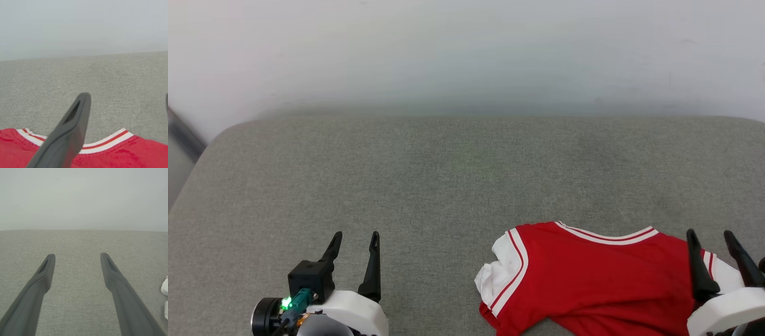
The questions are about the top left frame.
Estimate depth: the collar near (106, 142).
9.3 in.
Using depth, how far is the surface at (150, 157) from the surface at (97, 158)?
2.4 in.
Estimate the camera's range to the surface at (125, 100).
11.6 in.
